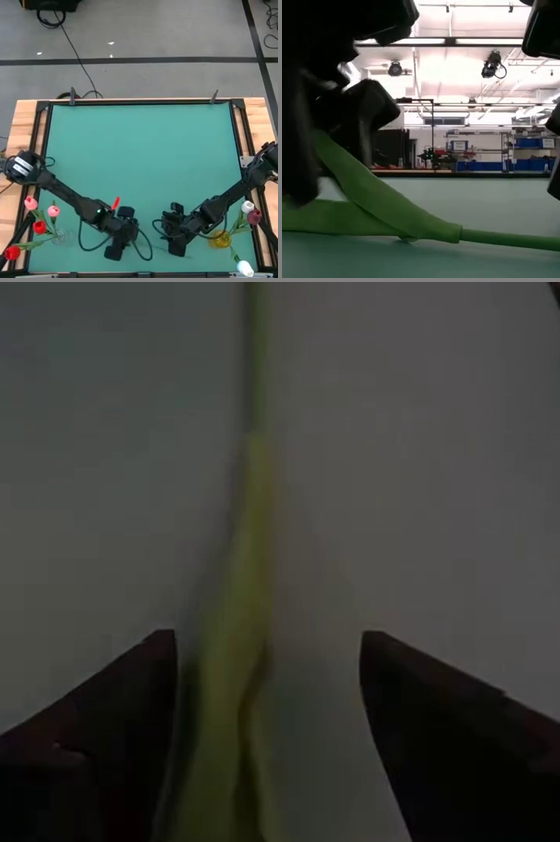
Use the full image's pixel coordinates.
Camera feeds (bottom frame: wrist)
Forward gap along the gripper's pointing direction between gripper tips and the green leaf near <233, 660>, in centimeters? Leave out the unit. 0.8
